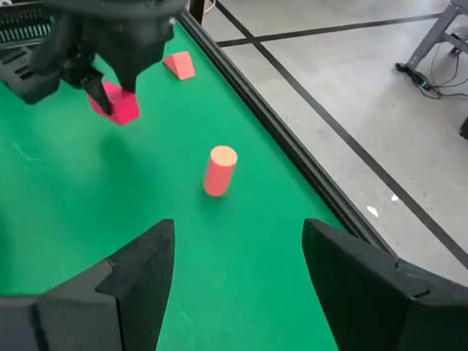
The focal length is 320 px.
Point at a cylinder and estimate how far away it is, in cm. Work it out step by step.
Location: (222, 157)
Opposite edges: (206, 167), (232, 174)
Size in the image = √((232 − 206)² + (174 − 167)²) = 27 px
Physical size ≈ 2.9 cm
Depth = focal length × physical size / size in the image = 320 × 2.9 / 27 = 34.4 cm
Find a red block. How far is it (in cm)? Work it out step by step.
Location: (123, 98)
Opposite edges: (108, 118), (121, 89)
Size in the image = √((121 − 108)² + (118 − 89)²) = 32 px
Physical size ≈ 3.6 cm
Depth = focal length × physical size / size in the image = 320 × 3.6 / 32 = 36.0 cm
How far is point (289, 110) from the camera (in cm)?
185.3
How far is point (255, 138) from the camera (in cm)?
44.9
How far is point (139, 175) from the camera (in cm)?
38.1
